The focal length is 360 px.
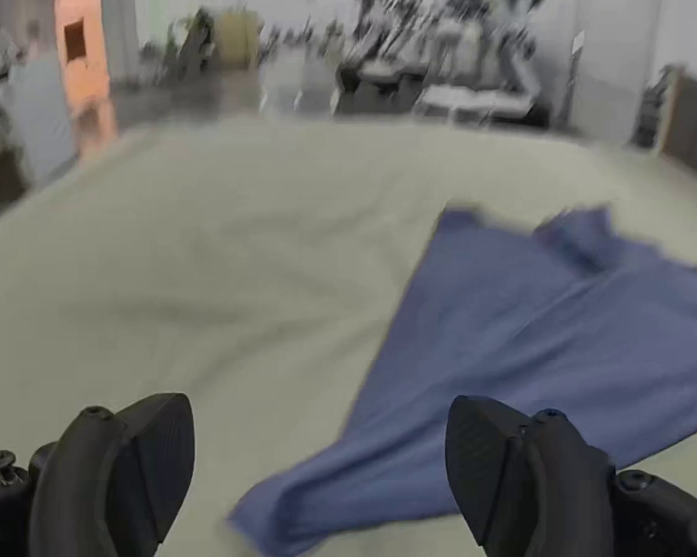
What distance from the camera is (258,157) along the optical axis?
71.6cm

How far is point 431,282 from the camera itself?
39.1cm

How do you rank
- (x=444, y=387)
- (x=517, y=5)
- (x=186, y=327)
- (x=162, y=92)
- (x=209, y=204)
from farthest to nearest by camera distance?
(x=162, y=92) > (x=517, y=5) > (x=209, y=204) > (x=186, y=327) > (x=444, y=387)

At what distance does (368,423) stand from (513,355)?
0.473 ft

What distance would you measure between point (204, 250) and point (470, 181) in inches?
19.48

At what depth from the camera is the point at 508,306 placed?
0.355 m

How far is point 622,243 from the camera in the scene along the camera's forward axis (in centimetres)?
42.9

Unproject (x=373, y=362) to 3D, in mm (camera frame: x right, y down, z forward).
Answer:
(23, 75, 310)

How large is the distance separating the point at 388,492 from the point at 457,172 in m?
0.612

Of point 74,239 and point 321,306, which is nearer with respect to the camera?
point 321,306

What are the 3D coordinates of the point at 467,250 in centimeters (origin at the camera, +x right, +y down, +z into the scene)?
(15.2, -3.3, 44.1)

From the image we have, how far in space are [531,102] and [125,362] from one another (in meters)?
2.933

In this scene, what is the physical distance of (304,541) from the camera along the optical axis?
0.642ft

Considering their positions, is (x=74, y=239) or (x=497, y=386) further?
(x=74, y=239)

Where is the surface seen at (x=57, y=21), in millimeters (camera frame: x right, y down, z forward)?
(-5823, -5083, 4164)

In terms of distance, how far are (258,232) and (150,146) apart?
0.597m

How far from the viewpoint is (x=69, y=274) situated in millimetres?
382

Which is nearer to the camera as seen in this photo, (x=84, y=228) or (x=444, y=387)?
(x=444, y=387)

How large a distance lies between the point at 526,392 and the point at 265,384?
0.731 ft

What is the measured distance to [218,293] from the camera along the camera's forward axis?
1.229ft

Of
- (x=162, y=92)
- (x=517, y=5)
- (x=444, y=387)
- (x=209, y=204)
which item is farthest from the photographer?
(x=162, y=92)

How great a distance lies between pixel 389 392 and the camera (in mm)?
283

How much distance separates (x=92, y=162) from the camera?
73.3 cm
